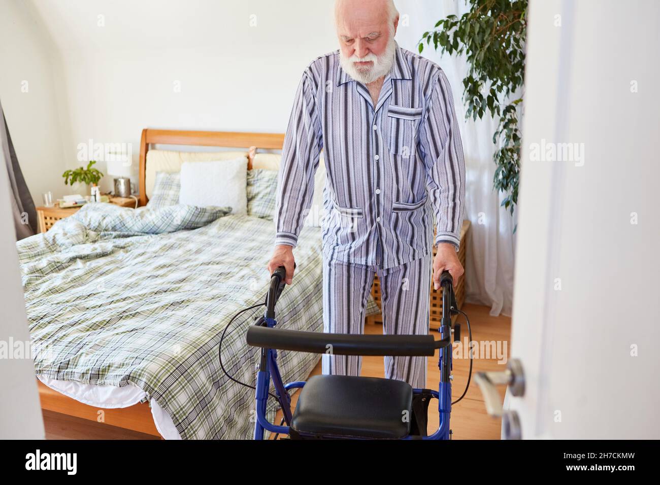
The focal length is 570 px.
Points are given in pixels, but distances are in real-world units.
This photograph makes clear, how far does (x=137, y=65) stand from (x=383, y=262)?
3.09 metres

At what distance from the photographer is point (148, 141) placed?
4.14m

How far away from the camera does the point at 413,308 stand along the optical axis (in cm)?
181

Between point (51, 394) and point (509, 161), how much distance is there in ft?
7.59

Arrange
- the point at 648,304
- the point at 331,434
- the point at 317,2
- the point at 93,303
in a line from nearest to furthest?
the point at 648,304
the point at 331,434
the point at 93,303
the point at 317,2

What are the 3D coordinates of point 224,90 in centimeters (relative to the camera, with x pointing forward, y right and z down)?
(390, -72, -104)

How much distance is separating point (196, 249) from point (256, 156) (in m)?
0.96

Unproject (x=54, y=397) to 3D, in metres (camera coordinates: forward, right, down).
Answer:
(2.08, -1.00, 0.56)

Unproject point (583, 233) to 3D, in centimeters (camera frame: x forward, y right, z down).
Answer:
(76, 34, -1)

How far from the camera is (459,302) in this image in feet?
11.1

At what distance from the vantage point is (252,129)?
12.8 ft

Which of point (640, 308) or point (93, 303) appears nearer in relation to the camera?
point (640, 308)

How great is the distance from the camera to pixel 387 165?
5.72ft

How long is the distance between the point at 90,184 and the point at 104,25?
1.21 meters

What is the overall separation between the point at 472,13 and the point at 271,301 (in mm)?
1907

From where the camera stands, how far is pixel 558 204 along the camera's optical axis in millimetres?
788

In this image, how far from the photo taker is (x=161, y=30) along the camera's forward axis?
12.8ft

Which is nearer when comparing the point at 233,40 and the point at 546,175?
the point at 546,175

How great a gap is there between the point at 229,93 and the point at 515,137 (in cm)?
198

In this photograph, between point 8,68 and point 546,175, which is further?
point 8,68

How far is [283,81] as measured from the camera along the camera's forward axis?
3.75m

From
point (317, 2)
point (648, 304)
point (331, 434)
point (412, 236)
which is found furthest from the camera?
point (317, 2)

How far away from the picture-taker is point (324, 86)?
174cm
